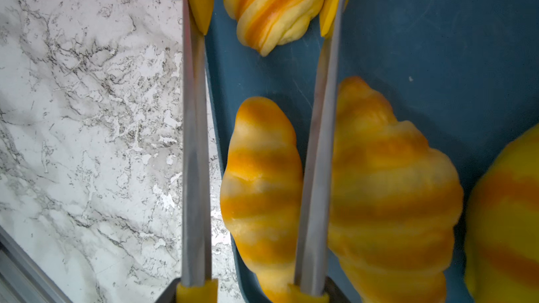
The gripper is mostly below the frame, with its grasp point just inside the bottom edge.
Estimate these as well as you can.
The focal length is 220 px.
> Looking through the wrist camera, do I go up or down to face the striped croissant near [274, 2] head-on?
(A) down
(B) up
(B)
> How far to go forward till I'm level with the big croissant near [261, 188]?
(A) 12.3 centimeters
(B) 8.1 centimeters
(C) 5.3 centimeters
(C)
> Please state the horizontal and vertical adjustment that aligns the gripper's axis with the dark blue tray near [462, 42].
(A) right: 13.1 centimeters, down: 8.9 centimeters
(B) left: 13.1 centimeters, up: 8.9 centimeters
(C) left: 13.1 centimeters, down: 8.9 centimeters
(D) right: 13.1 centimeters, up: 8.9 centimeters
(D)
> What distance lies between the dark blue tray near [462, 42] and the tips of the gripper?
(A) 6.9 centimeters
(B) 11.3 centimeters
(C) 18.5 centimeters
(C)
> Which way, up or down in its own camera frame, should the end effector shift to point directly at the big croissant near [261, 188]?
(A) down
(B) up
(B)
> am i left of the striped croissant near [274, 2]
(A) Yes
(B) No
(A)
